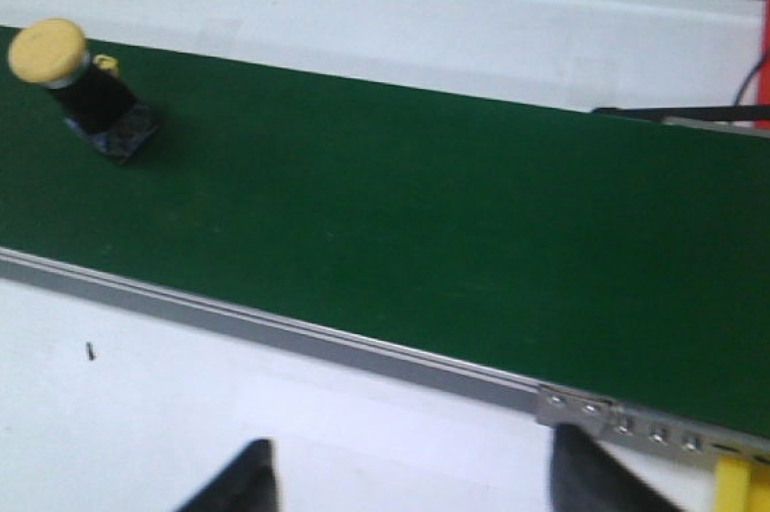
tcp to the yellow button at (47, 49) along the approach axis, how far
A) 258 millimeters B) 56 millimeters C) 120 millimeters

A) 258 millimeters

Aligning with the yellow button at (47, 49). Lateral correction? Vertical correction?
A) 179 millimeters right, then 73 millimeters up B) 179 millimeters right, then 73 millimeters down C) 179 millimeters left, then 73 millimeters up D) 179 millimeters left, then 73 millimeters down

C) 179 millimeters left, then 73 millimeters up

